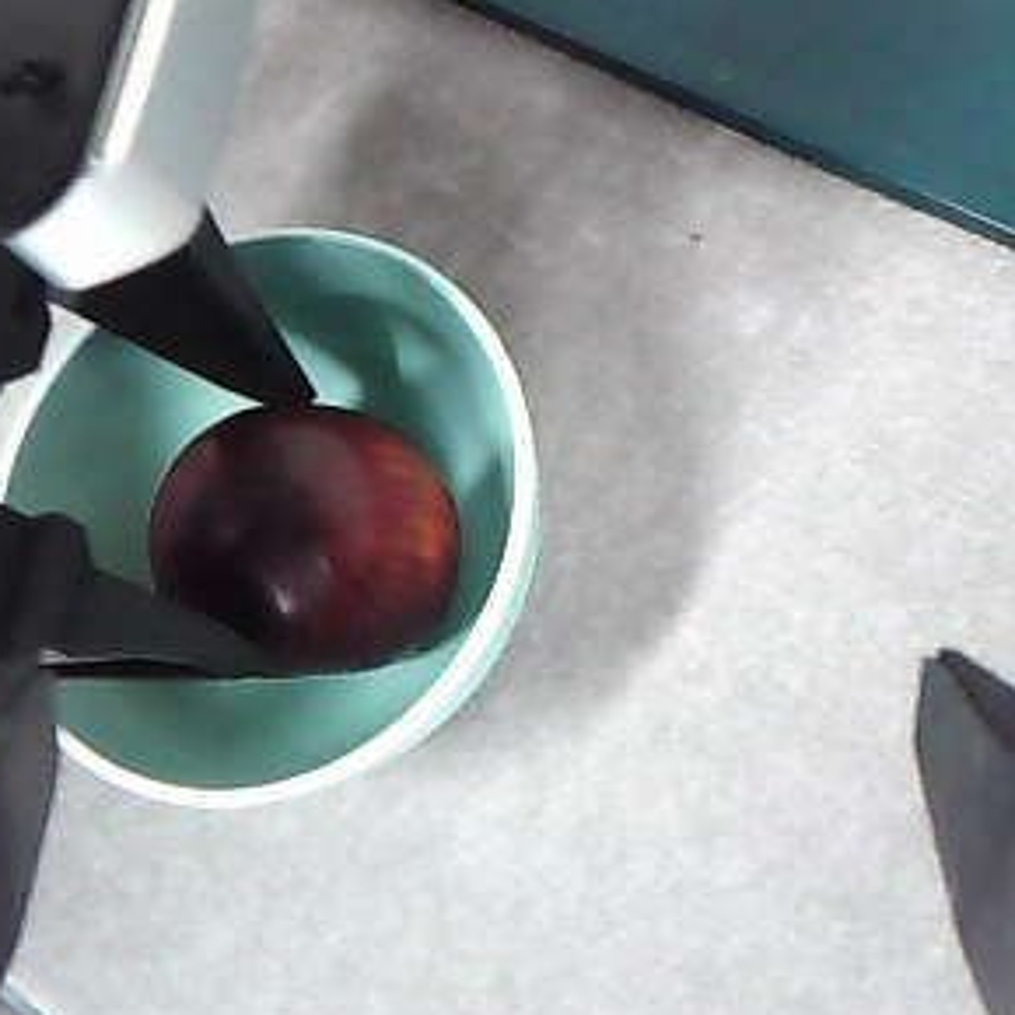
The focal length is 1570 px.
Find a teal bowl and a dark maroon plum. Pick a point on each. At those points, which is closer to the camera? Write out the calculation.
Teal bowl: at (393, 341), depth ≈ 35.2 cm
Dark maroon plum: at (299, 526), depth ≈ 30.8 cm
Depths: 30.8 < 35.2
Closer: dark maroon plum
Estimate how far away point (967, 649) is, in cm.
32.0
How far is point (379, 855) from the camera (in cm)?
34.1
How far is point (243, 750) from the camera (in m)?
0.319
